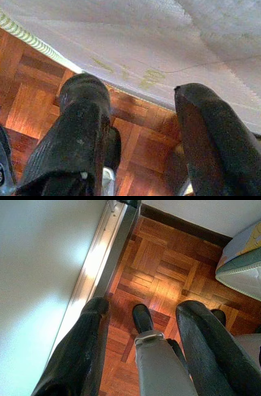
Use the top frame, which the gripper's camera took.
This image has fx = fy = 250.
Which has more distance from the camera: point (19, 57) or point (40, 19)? Point (19, 57).
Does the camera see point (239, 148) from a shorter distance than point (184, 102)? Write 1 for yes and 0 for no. 1
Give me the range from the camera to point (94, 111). About 7.5 centimetres.
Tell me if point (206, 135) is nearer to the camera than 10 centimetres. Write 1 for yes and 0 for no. 1
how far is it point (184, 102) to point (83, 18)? About 7.0 centimetres.
